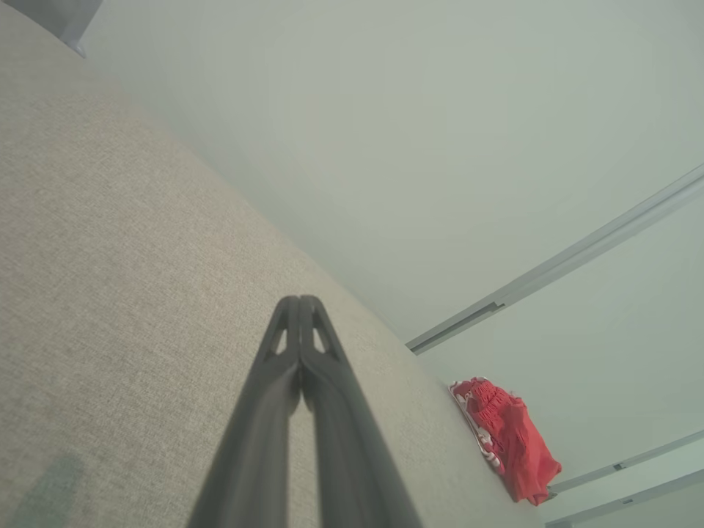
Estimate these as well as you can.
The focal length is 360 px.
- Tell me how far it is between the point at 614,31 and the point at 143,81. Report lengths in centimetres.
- 79 centimetres.
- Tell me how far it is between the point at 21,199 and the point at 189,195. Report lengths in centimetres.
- 15 centimetres.
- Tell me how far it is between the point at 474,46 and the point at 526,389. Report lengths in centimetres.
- 93 centimetres.
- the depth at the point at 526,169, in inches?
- 30 inches.
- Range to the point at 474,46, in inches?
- 25 inches.
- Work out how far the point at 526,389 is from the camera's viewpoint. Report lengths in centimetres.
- 111 centimetres.
